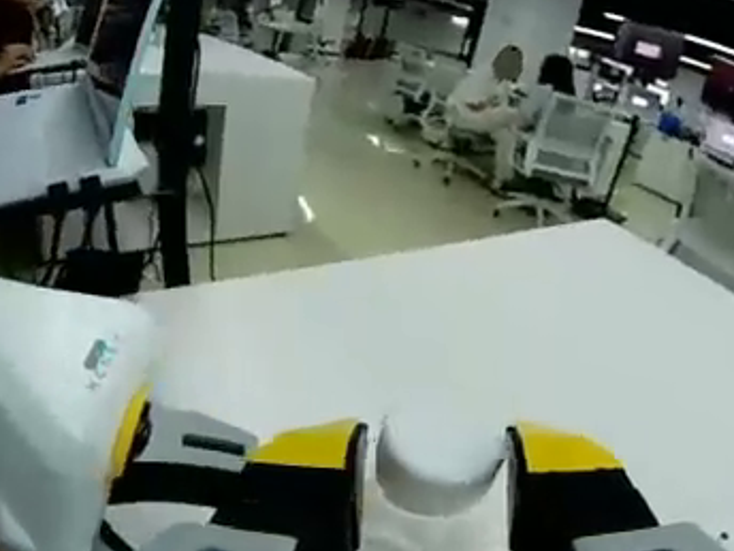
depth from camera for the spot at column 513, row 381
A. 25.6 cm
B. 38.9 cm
B

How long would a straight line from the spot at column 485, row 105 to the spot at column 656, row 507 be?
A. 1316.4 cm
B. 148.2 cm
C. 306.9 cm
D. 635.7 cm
C

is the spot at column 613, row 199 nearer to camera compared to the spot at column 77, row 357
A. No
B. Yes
A

